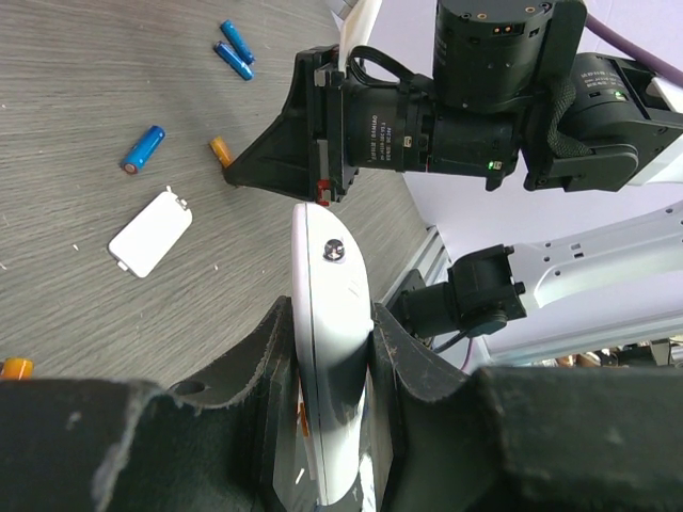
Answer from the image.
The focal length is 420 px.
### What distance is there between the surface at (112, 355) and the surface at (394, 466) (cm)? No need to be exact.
19cm

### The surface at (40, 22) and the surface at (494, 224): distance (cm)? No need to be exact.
69cm

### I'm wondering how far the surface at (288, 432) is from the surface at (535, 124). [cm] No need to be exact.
23cm

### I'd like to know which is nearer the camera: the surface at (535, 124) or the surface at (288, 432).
the surface at (288, 432)

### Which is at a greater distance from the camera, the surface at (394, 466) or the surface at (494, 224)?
the surface at (494, 224)

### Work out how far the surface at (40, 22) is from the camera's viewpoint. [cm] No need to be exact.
24cm

